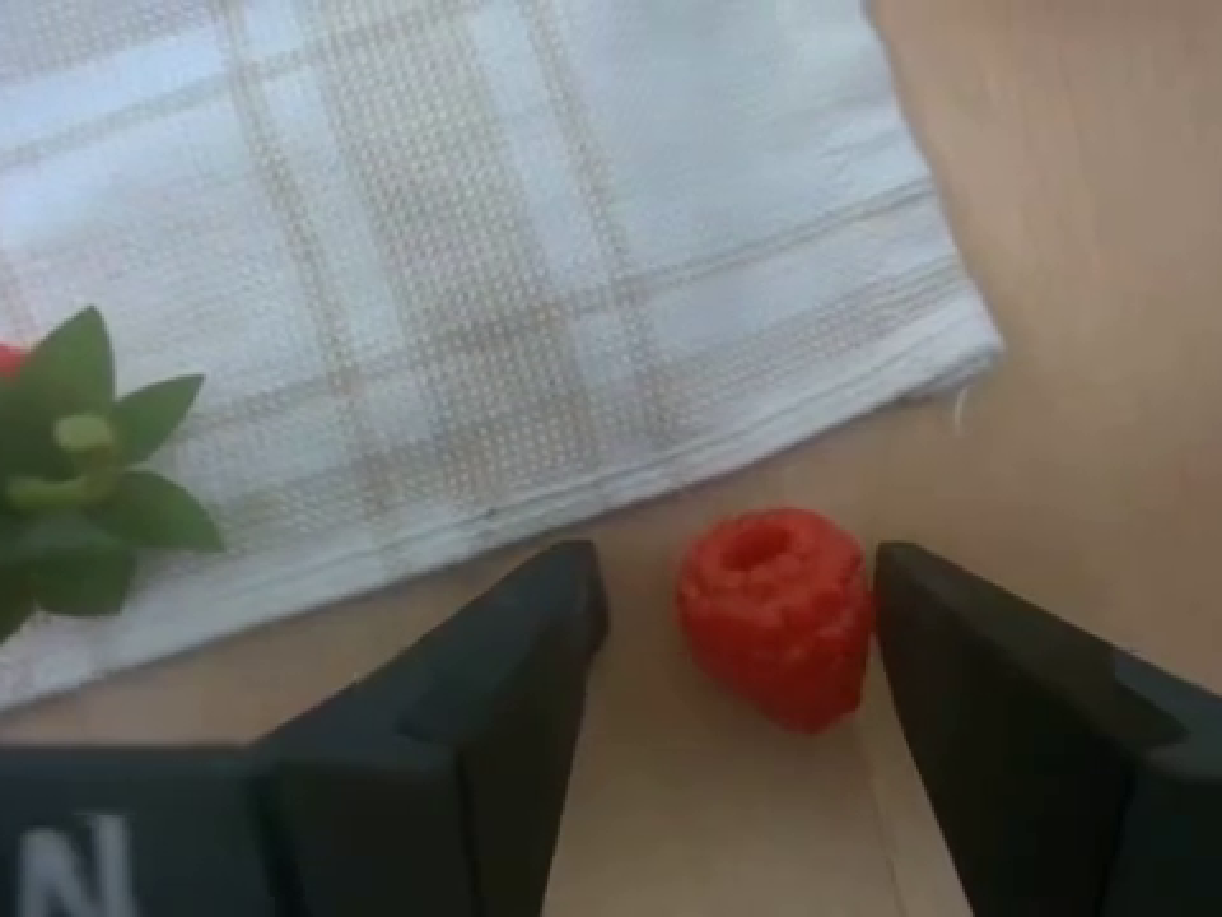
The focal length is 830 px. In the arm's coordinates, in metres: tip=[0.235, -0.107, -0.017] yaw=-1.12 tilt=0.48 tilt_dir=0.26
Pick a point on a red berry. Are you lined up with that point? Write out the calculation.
Red berry: pixel (775, 602)
Spot straight below the gripper: (716, 597)
Gap right in the picture ≈ 0.004 m
Gap up in the picture ≈ 0.000 m
Picture right, in the arm's axes = (cos(yaw), sin(yaw)) = (cos(-1.12), sin(-1.12)) = (0.436, -0.900)
Picture up, in the arm's axes = (-sin(yaw), cos(yaw)) = (0.900, 0.436)
Move = gap right × picture right + gap up × picture up = 0.004 × (0.436, -0.900) + 0.000 × (0.900, 0.436) = (0.002, -0.004) m
Target = tip + move = (0.235, -0.107) + (0.002, -0.004) = (0.237, -0.111) m
Distance to move = √(0.002² + (-0.004)²) = 0.004 m
Lined up (within 0.02 m)? 0.004 < 0.02, so yes
